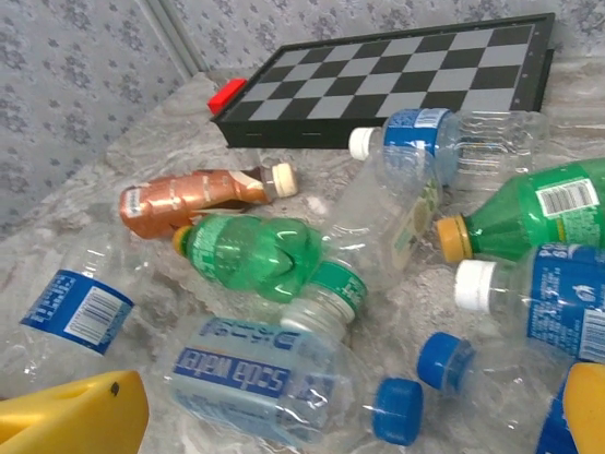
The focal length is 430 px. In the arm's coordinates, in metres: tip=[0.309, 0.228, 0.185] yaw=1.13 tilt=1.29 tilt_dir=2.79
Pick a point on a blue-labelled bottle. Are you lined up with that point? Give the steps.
Blue-labelled bottle: pixel (579, 309)
Where the gripper would land, going straight down: below the picture
Error right in the picture ≈ 0.081 m
Error up in the picture ≈ 0.078 m
Picture right, in the arm's axes = (cos(yaw), sin(yaw)) = (cos(1.13), sin(1.13)) = (0.427, 0.904)
Picture up, in the arm's axes = (-sin(yaw), cos(yaw)) = (-0.904, 0.427)
Move = error right * picture right + error up * picture up = 0.081 * (0.427, 0.904) + 0.078 * (-0.904, 0.427) = (-0.036, 0.107) m
New position = tip + move = (0.309, 0.228) + (-0.036, 0.107) = (0.273, 0.335) m
Length of the move = sqrt((-0.036)^2 + 0.107^2) = 0.113 m
Lined up (within 0.02 m)? 0.113 >= 0.02, so no
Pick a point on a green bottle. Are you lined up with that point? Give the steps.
Green bottle: pixel (257, 251)
Where the gripper would land, going straight down: below the picture
Error right in the picture ≈ -0.100 m
Error up in the picture ≈ 0.165 m
Picture right, in the arm's axes = (cos(yaw), sin(yaw)) = (cos(1.13), sin(1.13)) = (0.427, 0.904)
Picture up, in the arm's axes = (-sin(yaw), cos(yaw)) = (-0.904, 0.427)
Move = error right * picture right + error up * picture up = -0.100 * (0.427, 0.904) + 0.165 * (-0.904, 0.427) = (-0.192, -0.020) m
New position = tip + move = (0.309, 0.228) + (-0.192, -0.020) = (0.117, 0.208) m
Length of the move = sqrt((-0.192)^2 + (-0.020)^2) = 0.193 m
Lined up (within 0.02 m)? 0.193 >= 0.02, so no
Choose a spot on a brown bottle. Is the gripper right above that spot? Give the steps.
Brown bottle: pixel (186, 195)
Where the gripper would land, going straight down: below the picture
Error right in the picture ≈ -0.189 m
Error up in the picture ≈ 0.265 m
Picture right, in the arm's axes = (cos(yaw), sin(yaw)) = (cos(1.13), sin(1.13)) = (0.427, 0.904)
Picture up, in the arm's axes = (-sin(yaw), cos(yaw)) = (-0.904, 0.427)
Move = error right * picture right + error up * picture up = -0.189 * (0.427, 0.904) + 0.265 * (-0.904, 0.427) = (-0.320, -0.058) m
New position = tip + move = (0.309, 0.228) + (-0.320, -0.058) = (-0.011, 0.170) m
Length of the move = sqrt((-0.320)^2 + (-0.058)^2) = 0.325 m
Lined up (within 0.02 m)? 0.325 >= 0.02, so no
